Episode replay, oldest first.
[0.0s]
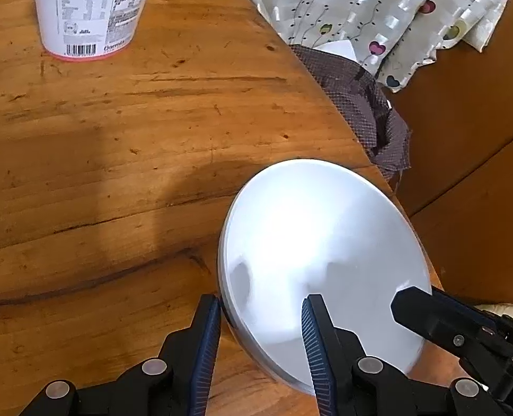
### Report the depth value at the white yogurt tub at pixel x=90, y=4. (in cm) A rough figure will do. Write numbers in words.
Seventeen centimetres.

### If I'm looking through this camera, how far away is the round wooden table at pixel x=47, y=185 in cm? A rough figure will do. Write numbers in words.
Sixteen centimetres.

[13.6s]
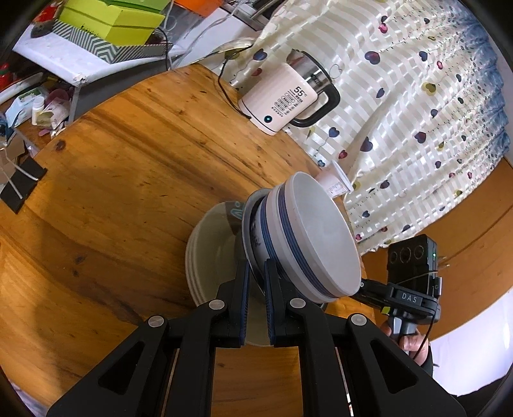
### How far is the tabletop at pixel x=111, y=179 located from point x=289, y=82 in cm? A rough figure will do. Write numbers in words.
Forty-three centimetres.

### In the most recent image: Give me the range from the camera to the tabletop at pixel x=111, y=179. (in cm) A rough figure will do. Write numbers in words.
Fifteen centimetres.

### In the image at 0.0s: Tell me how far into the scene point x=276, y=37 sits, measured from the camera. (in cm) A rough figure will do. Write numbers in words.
Thirty-five centimetres.

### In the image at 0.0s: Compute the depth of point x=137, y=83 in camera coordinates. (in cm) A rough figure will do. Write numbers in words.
Twenty-three centimetres.

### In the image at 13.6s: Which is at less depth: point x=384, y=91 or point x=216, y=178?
Point x=216, y=178.

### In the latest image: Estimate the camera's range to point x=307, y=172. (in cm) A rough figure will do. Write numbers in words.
Sixty centimetres.

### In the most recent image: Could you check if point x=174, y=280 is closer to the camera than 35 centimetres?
Yep.

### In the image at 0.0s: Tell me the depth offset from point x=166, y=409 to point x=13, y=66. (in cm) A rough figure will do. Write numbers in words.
Thirteen centimetres.

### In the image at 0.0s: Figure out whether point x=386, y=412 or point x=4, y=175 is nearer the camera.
Point x=386, y=412.

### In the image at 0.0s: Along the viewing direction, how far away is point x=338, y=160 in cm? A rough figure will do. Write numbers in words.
Twenty-seven centimetres.

